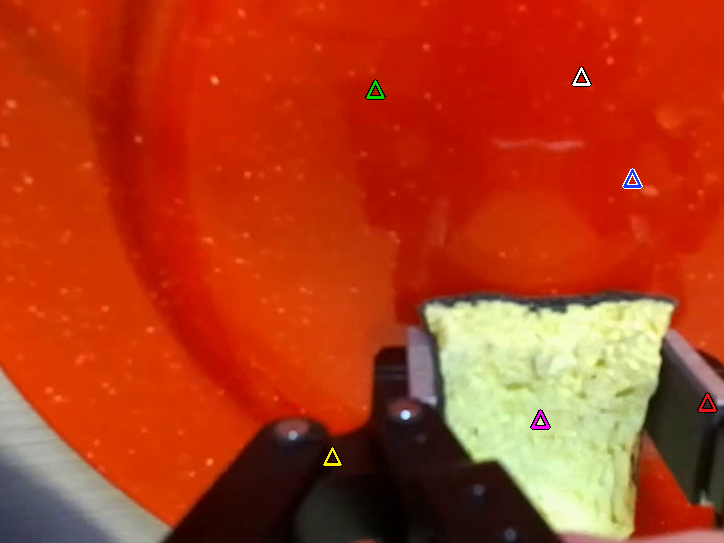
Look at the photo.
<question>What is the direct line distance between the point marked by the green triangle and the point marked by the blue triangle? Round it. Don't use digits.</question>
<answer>Six centimetres.</answer>
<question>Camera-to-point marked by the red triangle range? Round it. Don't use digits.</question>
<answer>Thirteen centimetres.</answer>
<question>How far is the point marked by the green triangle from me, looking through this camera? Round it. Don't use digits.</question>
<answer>Fourteen centimetres.</answer>
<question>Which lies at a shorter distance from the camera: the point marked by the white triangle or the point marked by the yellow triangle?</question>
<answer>The point marked by the yellow triangle.</answer>
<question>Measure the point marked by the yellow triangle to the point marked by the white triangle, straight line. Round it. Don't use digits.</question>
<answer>Nine centimetres.</answer>
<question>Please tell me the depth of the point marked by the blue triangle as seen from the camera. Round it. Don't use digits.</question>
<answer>Fifteen centimetres.</answer>
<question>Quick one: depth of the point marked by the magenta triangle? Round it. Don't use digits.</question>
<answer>Fifteen centimetres.</answer>
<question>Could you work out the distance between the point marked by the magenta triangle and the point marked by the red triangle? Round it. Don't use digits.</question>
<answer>Three centimetres.</answer>
